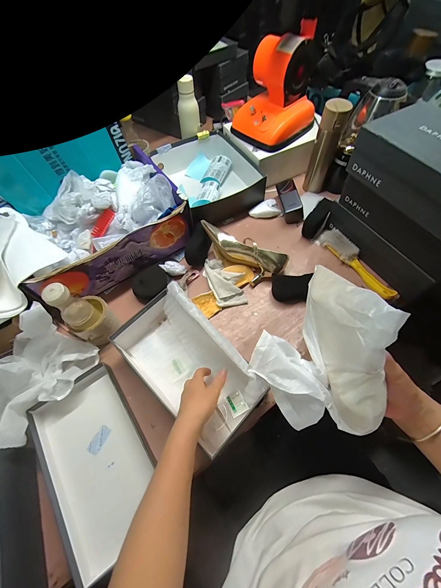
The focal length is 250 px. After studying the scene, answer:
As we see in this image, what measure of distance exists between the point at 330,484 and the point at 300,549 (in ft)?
0.38

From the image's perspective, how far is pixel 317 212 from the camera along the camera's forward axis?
0.66 m

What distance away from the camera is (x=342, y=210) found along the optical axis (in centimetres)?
63.4

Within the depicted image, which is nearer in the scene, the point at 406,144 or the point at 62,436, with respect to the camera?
the point at 406,144

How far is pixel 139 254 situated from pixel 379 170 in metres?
0.54

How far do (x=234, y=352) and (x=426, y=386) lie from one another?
1052mm

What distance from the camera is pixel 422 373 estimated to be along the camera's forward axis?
104.0 centimetres

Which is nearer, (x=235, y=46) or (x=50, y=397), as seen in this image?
(x=50, y=397)

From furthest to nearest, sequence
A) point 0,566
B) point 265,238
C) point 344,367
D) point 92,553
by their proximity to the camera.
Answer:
point 265,238 > point 92,553 > point 0,566 > point 344,367

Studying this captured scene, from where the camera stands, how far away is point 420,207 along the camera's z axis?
44.2 cm

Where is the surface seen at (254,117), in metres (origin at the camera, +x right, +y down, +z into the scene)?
(0.097, -0.503, 0.714)

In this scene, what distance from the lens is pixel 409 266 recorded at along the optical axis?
0.54 m

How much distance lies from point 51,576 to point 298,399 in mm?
492

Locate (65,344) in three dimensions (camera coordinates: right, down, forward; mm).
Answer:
(-334, 110, 538)

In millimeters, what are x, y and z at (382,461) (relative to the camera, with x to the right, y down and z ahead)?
(627, 648, 969)

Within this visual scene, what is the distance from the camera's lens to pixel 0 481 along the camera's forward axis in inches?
15.53

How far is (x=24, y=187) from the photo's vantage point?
2.075 ft

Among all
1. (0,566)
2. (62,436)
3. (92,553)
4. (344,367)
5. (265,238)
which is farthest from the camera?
(265,238)

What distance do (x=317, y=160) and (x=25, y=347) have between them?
0.86 metres

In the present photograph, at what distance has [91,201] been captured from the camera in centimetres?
64.2

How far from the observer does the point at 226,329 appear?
589 millimetres

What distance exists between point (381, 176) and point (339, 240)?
0.20 m
